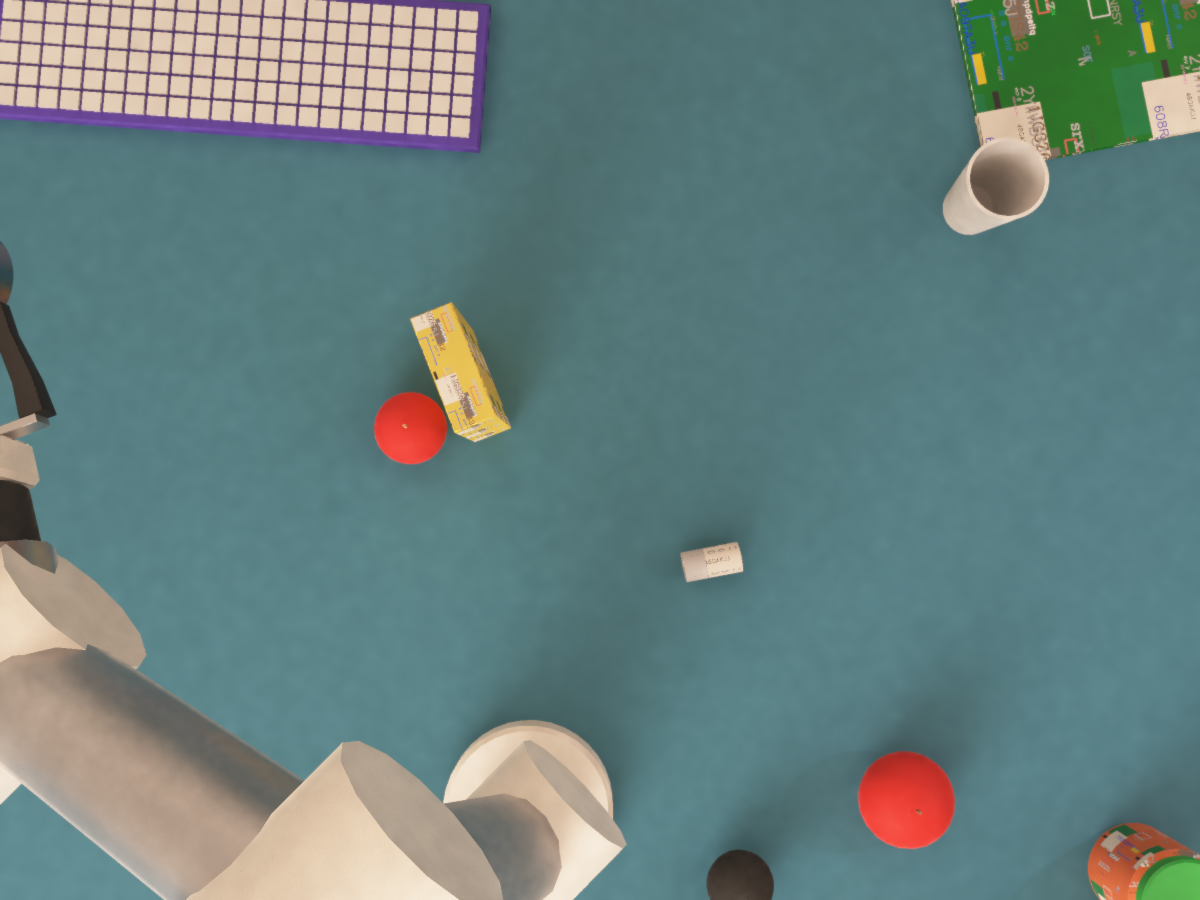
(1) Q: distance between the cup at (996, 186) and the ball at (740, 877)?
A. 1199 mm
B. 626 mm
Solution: B
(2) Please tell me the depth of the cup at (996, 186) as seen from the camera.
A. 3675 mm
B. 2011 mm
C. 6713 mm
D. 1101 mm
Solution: D
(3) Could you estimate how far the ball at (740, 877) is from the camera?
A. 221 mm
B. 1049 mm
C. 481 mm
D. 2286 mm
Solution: B
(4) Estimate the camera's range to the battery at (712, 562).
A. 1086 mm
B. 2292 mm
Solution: A
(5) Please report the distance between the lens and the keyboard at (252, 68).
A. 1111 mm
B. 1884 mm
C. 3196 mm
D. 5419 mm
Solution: A
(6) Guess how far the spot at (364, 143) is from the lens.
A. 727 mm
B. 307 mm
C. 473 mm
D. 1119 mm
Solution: D
